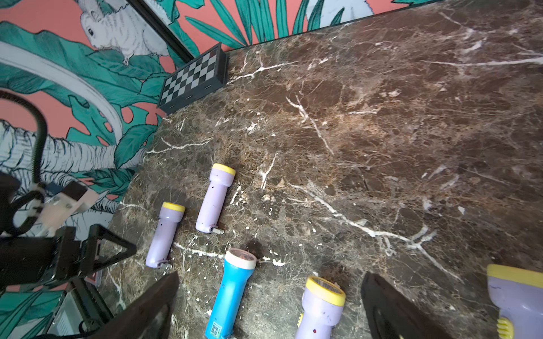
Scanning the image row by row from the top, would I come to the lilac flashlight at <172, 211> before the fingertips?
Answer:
Yes
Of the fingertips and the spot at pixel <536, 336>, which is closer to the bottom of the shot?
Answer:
The spot at pixel <536, 336>
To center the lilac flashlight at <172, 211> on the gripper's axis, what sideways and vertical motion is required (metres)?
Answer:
Left by 0.203 m / down by 0.152 m
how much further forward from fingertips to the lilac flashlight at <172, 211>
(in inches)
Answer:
10.1 in
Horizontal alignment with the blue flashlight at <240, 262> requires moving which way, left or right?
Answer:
Left
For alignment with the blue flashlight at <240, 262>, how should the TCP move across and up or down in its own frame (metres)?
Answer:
Left by 0.042 m / down by 0.137 m
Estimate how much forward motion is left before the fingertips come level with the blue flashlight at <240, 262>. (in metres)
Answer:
0.127 m
